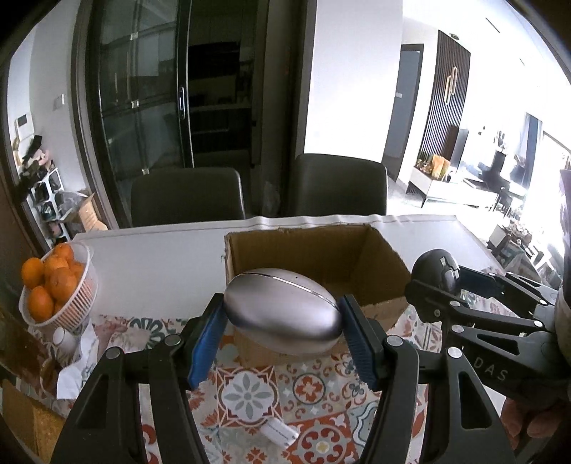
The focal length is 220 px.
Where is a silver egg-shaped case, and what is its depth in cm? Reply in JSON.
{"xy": [282, 314], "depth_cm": 9.3}
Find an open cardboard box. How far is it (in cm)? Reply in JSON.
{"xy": [321, 250], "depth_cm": 36.2}
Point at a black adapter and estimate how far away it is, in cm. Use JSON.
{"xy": [437, 268], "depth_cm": 13.4}
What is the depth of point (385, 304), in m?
0.230
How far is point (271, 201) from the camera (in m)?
1.760
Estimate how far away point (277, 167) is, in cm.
158.2
